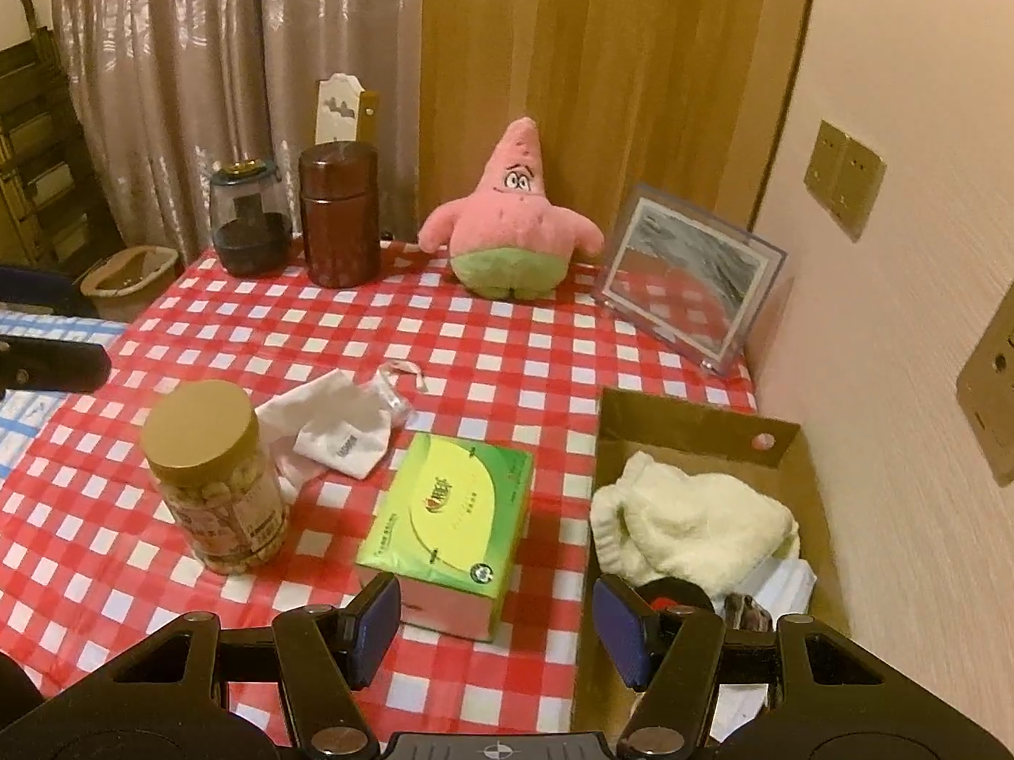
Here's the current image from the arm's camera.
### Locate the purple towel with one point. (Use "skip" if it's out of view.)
skip

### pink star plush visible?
yes

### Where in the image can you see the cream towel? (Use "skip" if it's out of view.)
column 693, row 527

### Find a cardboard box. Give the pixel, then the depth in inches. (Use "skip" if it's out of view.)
column 686, row 426, 19.9 inches

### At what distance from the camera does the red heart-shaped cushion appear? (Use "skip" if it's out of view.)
skip

